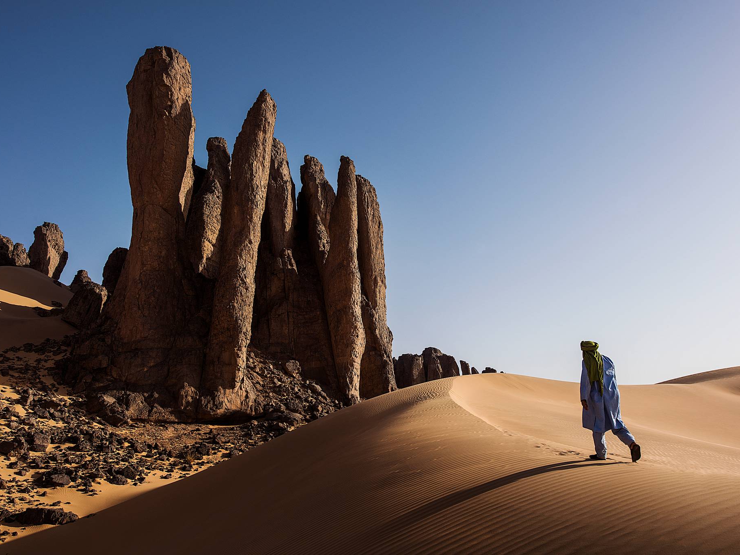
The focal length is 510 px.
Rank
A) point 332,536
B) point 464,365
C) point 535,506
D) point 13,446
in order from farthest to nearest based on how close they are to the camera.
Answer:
point 464,365
point 13,446
point 332,536
point 535,506

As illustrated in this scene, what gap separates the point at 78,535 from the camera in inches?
352

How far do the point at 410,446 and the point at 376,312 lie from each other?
54.9ft

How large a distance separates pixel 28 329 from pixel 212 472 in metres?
12.4

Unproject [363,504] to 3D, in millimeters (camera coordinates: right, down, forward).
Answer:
(-71, 2519, 5701)

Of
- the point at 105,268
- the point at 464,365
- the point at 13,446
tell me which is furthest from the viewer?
the point at 464,365

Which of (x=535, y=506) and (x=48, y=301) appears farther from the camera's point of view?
(x=48, y=301)

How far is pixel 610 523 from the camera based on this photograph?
3545mm

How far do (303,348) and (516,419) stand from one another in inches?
479

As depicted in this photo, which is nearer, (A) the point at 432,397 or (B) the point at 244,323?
(A) the point at 432,397

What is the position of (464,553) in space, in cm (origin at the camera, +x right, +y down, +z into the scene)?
(68, 199, 370)

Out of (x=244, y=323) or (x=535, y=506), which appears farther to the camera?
(x=244, y=323)

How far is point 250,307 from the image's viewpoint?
59.0ft

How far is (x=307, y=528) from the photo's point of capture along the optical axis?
227 inches

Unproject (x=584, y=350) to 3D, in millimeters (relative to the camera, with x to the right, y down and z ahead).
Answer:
(2814, 962, 6696)

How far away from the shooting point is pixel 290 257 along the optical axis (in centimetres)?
2259

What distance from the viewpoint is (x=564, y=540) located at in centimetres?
347

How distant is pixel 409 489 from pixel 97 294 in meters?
17.8

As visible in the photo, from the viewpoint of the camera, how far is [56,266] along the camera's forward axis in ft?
141

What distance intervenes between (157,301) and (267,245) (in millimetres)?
6519

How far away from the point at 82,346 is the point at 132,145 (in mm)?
7215

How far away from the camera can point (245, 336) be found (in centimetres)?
1747

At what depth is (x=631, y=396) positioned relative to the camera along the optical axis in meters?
23.6
